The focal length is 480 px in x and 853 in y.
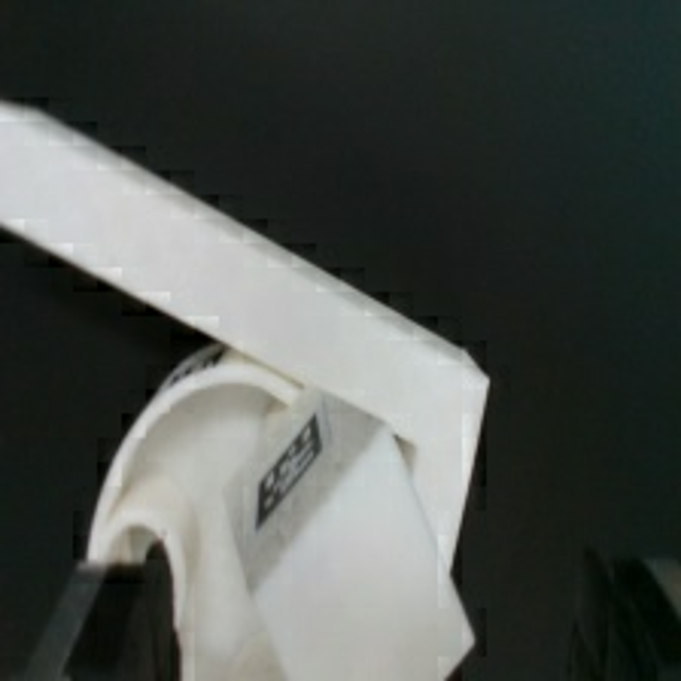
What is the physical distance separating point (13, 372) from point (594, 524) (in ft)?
0.780

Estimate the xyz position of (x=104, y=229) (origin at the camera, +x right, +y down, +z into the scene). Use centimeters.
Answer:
(-7.6, -1.9, 15.2)

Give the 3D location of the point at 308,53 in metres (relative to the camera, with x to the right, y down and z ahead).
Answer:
(-0.014, -0.059, 0.180)

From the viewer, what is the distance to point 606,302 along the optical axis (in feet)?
0.646

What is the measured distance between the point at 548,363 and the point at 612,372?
0.027 metres

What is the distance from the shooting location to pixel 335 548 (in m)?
0.099

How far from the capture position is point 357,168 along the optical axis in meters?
0.185

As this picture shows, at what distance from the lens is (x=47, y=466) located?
18.9cm

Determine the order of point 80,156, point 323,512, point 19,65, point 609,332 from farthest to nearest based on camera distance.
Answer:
point 609,332 > point 19,65 > point 80,156 > point 323,512

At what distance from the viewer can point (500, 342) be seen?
0.196 m

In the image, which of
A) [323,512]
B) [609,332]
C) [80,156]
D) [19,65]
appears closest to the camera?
[323,512]

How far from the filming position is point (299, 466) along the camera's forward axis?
121mm

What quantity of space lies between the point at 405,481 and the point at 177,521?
0.363 feet

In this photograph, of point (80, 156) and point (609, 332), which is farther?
point (609, 332)

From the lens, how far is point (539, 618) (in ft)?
0.688

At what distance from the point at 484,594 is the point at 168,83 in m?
0.172

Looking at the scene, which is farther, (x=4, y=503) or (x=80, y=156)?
(x=4, y=503)

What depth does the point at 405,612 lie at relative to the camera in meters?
0.101

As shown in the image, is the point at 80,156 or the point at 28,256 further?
the point at 28,256

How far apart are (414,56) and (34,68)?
139 mm

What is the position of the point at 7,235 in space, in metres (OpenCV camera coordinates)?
(-0.126, -0.021, 0.179)

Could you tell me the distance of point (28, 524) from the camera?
7.52 inches
